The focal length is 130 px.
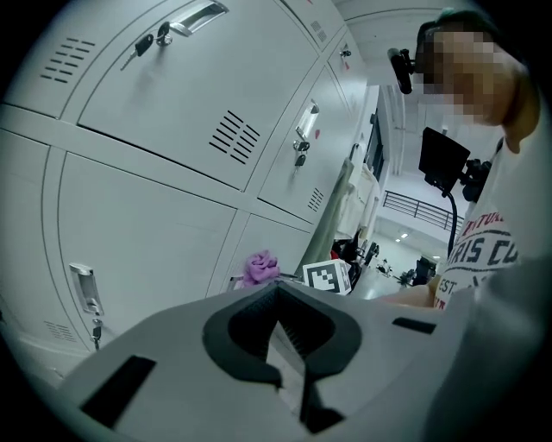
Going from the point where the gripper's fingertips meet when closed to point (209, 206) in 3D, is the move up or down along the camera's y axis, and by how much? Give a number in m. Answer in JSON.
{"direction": "up", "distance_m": 0.074}

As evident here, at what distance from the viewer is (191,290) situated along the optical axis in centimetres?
20.8

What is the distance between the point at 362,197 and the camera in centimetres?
111.7

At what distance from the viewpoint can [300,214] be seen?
0.365 metres

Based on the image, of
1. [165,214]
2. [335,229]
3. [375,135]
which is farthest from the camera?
[375,135]

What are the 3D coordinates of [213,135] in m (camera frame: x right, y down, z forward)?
(-0.091, -0.120, 0.154)

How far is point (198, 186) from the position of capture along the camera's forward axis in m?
0.167

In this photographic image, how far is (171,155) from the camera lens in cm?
12.8

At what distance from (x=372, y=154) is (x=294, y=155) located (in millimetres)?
5535

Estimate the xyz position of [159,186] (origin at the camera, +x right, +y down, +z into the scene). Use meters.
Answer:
(-0.151, -0.044, 0.131)

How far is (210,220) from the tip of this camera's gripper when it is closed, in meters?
0.154

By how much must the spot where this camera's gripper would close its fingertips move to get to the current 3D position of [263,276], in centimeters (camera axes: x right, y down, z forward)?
(-3.8, 6.8, 15.4)

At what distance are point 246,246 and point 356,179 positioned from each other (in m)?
1.172

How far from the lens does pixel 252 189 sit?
0.231 metres

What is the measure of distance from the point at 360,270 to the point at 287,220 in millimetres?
2033

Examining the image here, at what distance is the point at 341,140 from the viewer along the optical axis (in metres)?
0.397

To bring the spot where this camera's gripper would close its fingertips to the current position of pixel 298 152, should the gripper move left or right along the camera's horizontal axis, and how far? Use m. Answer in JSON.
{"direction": "right", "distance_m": 0.040}

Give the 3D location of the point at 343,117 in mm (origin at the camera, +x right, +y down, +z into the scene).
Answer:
(232, -361, 361)

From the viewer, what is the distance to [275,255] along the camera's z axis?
13.77 inches

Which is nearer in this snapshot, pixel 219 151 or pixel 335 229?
pixel 219 151

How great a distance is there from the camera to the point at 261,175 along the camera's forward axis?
23.4 cm

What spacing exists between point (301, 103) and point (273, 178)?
0.611 ft

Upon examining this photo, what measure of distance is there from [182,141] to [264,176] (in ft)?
0.482

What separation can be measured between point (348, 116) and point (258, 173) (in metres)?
0.461

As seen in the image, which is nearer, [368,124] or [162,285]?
[162,285]

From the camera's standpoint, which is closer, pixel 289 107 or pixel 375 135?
pixel 289 107

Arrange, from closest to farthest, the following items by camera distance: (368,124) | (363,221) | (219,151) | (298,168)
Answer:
(219,151)
(298,168)
(363,221)
(368,124)
